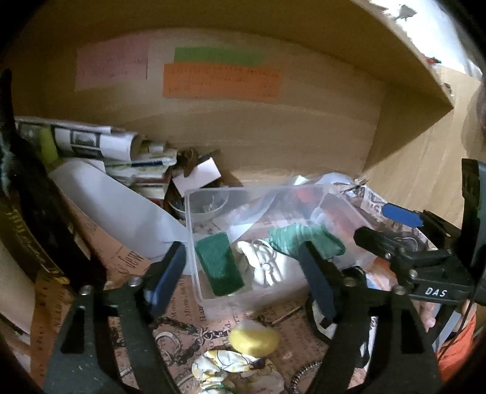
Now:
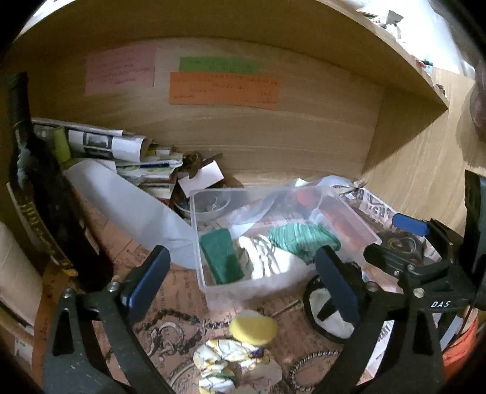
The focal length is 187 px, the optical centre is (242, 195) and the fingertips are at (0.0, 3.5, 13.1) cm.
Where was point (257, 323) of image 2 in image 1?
[257, 331]
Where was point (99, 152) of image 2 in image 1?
[87, 151]
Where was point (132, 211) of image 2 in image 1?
[123, 212]
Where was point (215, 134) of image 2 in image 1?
[212, 129]
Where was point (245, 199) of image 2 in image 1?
[244, 198]
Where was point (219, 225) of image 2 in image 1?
[216, 226]
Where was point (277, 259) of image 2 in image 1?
[279, 265]
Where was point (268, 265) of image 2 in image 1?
[269, 272]
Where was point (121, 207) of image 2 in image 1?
[111, 208]
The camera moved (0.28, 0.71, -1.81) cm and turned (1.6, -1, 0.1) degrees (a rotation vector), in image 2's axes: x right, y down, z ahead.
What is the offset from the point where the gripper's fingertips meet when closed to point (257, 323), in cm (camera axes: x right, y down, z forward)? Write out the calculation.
Same point in image 1: (257, 331)
Lens distortion: too large to triangulate
Estimated depth ≈ 14.9 cm
Right of the camera ≈ 1.4 cm
Down from the camera ≈ 12.4 cm
From the fingertips = (right, down, depth) - fingertips = (1.4, 12.4, 14.9) - (0.0, 3.5, 13.1) = (1.4, 8.9, 1.8) cm
Is that point where the fingertips would close? no
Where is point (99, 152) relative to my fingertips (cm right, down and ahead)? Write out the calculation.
Same point in image 1: (87, 151)
Lens distortion: too large to triangulate
Estimated depth ≈ 17.9 cm
Right of the camera ≈ -18.0 cm
Down from the camera ≈ -5.4 cm
From the fingertips = (right, down, depth) - fingertips = (-18.0, -5.4, 17.9) - (0.0, 3.5, 13.1) = (-18.0, -8.9, 4.8) cm
Is that point where the fingertips would close? no
